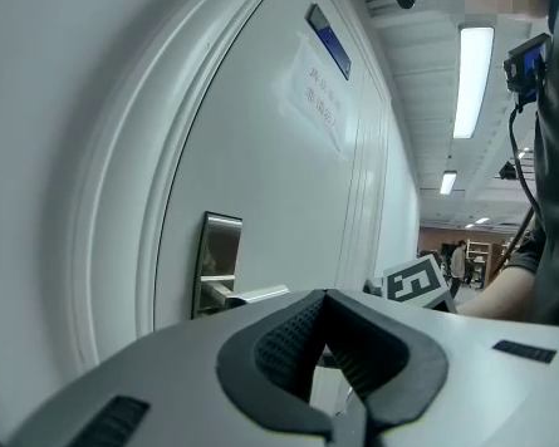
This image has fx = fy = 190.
Q: Camera-to-surface at (320, 247) range in centimeters? No need to be exact. Return JSON.
A: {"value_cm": 57}
Q: Checking: how far is the surface at (388, 68) from the surface at (204, 237) in centimeters? No need to be exact. Return JSON.
A: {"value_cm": 181}
Q: Which sits further from the lens, the surface at (388, 68) or the surface at (204, 237)? Return JSON.
A: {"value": "surface at (388, 68)"}
Q: What's the depth of the surface at (248, 177) in this frame in centimeters? No need to be exact. Return JSON.
A: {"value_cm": 35}
